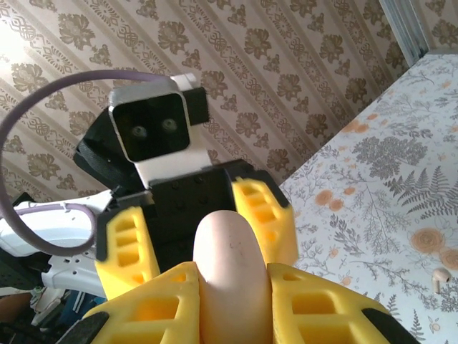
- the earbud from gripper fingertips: 0.38 m.
